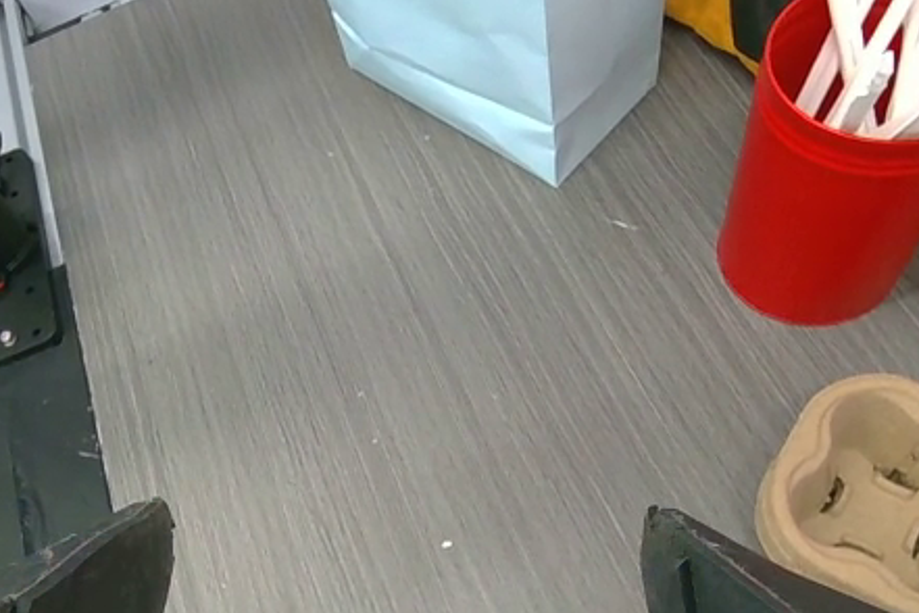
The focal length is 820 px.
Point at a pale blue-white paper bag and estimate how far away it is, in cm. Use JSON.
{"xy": [522, 34], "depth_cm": 45.4}
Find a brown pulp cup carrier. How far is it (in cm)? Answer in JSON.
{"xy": [905, 501], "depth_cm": 40.4}
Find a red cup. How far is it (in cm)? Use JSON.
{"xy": [832, 209], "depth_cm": 39.3}
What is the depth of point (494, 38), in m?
0.472
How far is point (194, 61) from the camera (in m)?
0.678
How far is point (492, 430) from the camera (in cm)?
49.3
